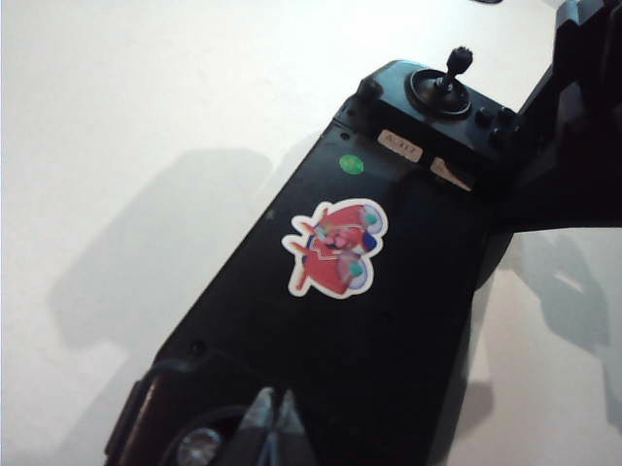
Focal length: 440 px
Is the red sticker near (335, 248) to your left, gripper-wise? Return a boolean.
False
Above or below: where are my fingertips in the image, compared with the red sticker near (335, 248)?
The fingertips appear below the red sticker near (335, 248) in the image.
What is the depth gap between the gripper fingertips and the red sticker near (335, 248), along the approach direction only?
The red sticker near (335, 248): 0.066 m.
